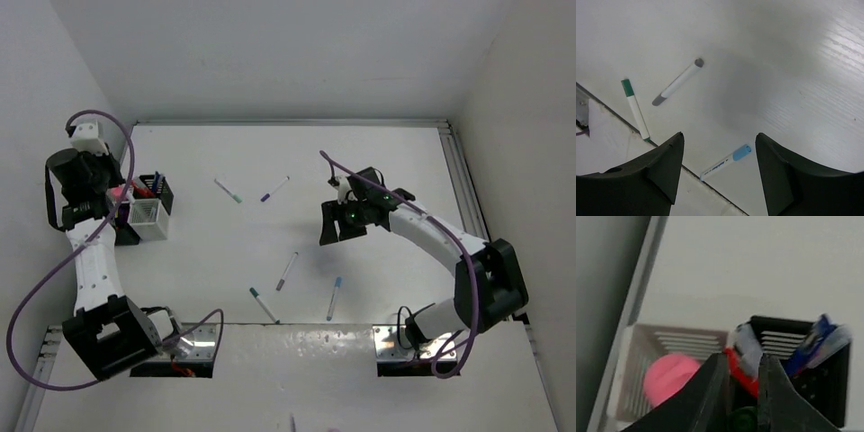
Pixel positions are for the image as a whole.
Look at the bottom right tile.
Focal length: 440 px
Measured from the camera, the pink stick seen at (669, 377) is 294 mm away.
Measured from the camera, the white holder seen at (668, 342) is 372 mm away.
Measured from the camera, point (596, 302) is 564 mm away.
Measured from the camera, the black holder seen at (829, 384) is 346 mm away.
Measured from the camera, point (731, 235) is 482 mm away.
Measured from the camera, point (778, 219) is 483 mm away.
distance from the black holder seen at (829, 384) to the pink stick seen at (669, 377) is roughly 133 mm
